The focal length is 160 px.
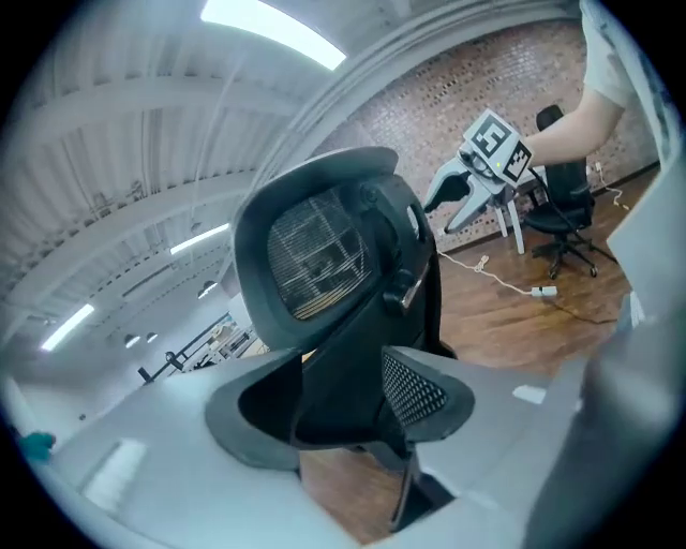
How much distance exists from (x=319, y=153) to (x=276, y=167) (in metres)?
0.817

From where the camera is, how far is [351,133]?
191.3 centimetres

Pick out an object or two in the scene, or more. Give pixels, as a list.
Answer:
- chair (322,257)

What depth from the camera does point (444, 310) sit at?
1438 millimetres

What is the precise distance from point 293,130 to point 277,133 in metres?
0.634

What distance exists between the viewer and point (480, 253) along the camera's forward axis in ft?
5.672

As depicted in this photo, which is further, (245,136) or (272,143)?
(272,143)

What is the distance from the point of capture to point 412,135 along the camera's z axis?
1.623 metres

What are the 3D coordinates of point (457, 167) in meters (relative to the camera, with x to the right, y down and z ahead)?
(0.202, -0.183, 0.225)

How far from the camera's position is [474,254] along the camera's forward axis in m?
1.797

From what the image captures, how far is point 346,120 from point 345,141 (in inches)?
11.99

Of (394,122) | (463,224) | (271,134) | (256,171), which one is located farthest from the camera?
(256,171)

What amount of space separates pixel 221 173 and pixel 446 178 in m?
3.298

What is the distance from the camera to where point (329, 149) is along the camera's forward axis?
216.4 cm

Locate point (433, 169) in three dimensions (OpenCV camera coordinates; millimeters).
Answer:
(1160, -1301, 1742)

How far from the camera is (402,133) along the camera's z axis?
1.658 m

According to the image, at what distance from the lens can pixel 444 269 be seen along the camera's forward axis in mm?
1960

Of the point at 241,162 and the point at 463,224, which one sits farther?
the point at 241,162
